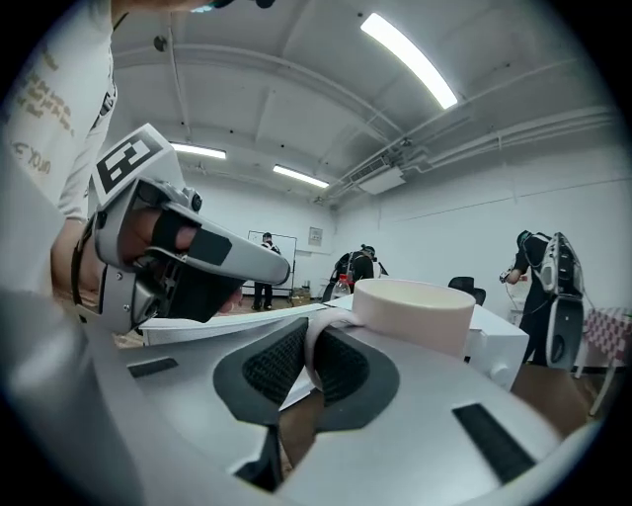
**Question:** Checking: how far is the spot at (341, 241) from my camera right now? Round it.
**Answer:** 4.4 m

**Question:** Checking: how far is the spot at (303, 290) from my camera right now? Round it.
**Answer:** 4.0 m

**Question:** Checking: how far is the spot at (299, 209) from my camera right now? Round it.
**Answer:** 4.3 m

**Question:** Checking: how far is the spot at (316, 256) from my camera right now? Round it.
**Answer:** 4.5 m

